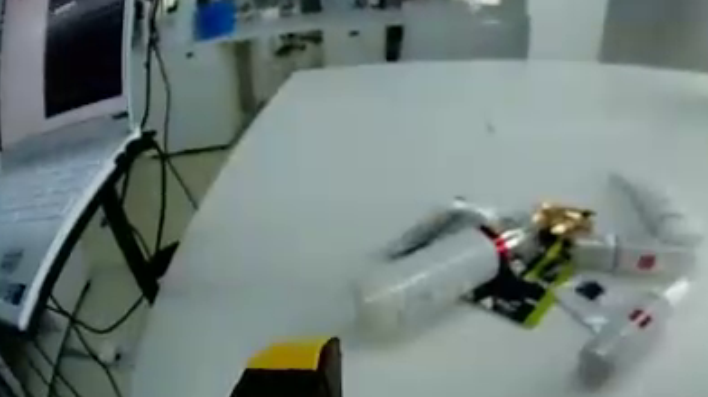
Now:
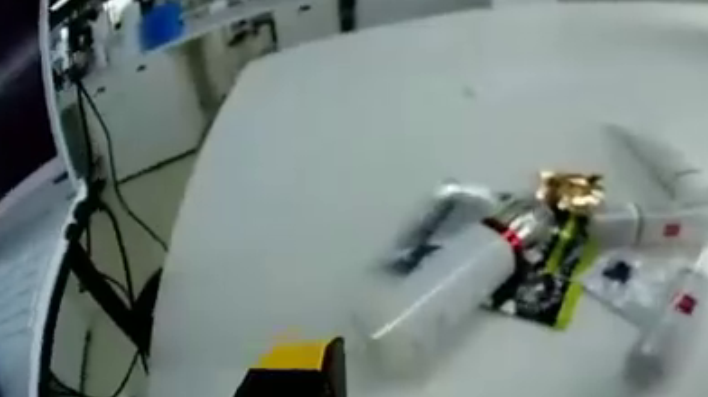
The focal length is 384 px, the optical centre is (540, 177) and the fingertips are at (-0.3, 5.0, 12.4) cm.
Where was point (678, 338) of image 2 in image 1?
[630, 347]
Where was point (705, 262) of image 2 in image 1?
[673, 291]
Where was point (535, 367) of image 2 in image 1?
[502, 353]
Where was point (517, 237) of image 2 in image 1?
[505, 245]
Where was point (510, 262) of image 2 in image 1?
[495, 265]
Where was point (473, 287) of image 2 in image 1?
[458, 279]
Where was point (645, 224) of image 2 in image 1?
[621, 253]
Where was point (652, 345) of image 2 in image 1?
[608, 350]
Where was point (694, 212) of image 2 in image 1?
[671, 249]
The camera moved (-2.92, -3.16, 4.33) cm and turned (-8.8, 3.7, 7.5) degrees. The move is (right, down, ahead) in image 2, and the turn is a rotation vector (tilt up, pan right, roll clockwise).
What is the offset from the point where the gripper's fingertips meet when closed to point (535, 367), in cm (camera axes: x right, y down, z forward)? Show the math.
Same point in image 1: (502, 353)
Lens distortion: noticeable, but triangulation still works here
Without the rotation = (502, 353) rotated by (8.8, -3.7, -7.5) degrees = (498, 292)
Parallax in y = 292 − 367 = -75 px
Pixels from centre = 292 − 177 = 115 px
Depth = (focal length × move down − pixels from centre × move ahead) ÷ parallax = (384 × (-3.16) − 115 × 4.33) ÷ (-75) = (-1213.44 − 497.95) ÷ (-75) = -1711.39 ÷ (-75) = 22.8 cm
Right of the camera ≈ -0.3 cm
Down from the camera ≈ 12.3 cm
Offset = (right, down, depth) − fingertips = (-0.3, 12.3, 22.8) − (-0.3, 5.0, 12.4) = (0.0, 7.3, 10.4) cm
Would the fingertips close on that exact spot? no
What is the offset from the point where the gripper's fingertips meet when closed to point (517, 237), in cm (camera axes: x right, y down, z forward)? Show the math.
Same point in image 1: (505, 245)
Lens distortion: small
Without the rotation = (505, 245) rotated by (8.8, -3.7, -7.5) degrees = (486, 191)
Parallax in y = 191 − 237 = -46 px
Pixels from centre = 191 − 177 = 14 px
Depth = (focal length × move down − pixels from centre × move ahead) ÷ parallax = (384 × (-3.16) − 14 × 4.33) ÷ (-46) = (-1213.44 − 60.62) ÷ (-46) = -1274.06 ÷ (-46) = 27.7 cm
Right of the camera = (x − centre x) × depth ÷ focal length = (517 − 540) × 27.7 ÷ 384 = -1.7 cm
Down from the camera = (y − centre y) × depth ÷ focal length = (237 − 177) × 27.7 ÷ 384 = 4.3 cm
Offset = (right, down, depth) − fingertips = (-1.7, 4.3, 27.7) − (-0.3, 5.0, 12.4) = (-1.4, -0.7, 15.3) cm
Would the fingertips close on that exact spot? no
